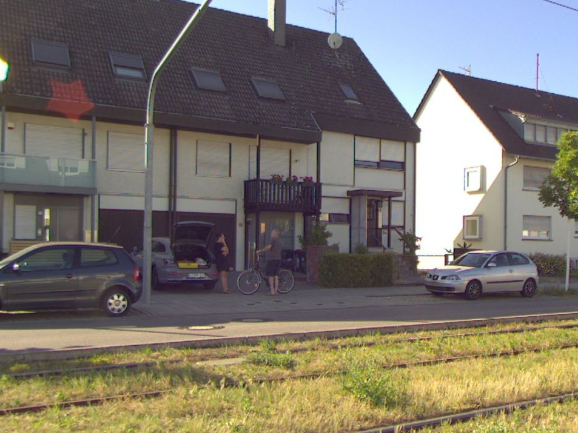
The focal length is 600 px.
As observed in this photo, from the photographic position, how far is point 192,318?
1131 centimetres

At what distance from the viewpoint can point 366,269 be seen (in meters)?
20.0

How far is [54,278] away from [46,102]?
394 inches

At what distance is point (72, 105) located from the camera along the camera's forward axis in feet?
66.3

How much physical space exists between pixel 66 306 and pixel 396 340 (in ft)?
25.4

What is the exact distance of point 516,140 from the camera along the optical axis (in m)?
32.3

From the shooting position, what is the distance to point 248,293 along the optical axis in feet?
52.0

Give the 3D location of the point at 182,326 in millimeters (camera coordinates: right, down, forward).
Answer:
(-1777, 1760, 9937)

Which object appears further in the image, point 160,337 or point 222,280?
point 222,280

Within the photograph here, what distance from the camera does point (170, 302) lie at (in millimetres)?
13805

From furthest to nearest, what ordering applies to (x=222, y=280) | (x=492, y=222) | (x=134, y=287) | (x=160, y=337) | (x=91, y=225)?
(x=492, y=222) > (x=91, y=225) > (x=222, y=280) > (x=134, y=287) > (x=160, y=337)

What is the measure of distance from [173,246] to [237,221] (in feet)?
22.6

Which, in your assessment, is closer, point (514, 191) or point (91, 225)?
point (91, 225)

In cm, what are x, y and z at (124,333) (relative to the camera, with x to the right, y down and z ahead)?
(-251, 172, 916)

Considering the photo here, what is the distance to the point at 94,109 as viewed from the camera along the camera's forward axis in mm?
20610

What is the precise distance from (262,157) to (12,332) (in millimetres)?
16577

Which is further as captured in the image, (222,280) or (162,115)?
(162,115)

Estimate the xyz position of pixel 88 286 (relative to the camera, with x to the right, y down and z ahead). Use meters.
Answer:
(-4.02, 1.37, 12.07)

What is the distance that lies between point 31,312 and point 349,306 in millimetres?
6847

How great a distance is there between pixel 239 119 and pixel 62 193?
696 centimetres

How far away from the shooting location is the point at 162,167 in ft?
75.0

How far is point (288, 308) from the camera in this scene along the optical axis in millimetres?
13120

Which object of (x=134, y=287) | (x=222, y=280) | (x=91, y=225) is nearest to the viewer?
(x=134, y=287)
